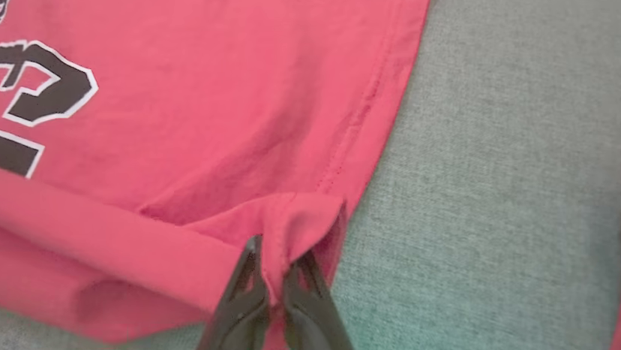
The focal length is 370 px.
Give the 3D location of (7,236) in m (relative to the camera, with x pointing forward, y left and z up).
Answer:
(0.127, 0.115, -0.023)

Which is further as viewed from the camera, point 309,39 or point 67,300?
point 309,39

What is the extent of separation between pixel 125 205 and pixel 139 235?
26 millimetres

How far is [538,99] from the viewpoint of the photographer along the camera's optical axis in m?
0.178

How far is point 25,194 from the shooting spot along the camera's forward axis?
0.126m

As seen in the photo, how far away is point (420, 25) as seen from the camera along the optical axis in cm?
19.6

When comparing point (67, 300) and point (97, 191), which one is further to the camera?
point (97, 191)

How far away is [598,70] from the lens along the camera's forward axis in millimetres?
192

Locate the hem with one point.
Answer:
(308, 223)

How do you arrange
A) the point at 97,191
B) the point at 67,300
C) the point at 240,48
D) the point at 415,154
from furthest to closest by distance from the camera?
the point at 240,48, the point at 415,154, the point at 97,191, the point at 67,300

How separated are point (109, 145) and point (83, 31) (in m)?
0.082

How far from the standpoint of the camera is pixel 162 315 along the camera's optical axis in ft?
0.384

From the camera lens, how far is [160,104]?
16.2cm

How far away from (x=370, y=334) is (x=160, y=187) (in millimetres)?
94

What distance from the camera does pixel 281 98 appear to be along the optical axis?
162mm

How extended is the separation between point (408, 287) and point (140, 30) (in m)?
0.178

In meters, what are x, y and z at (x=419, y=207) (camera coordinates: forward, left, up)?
(0.145, -0.041, -0.013)

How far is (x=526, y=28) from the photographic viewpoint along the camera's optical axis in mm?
206
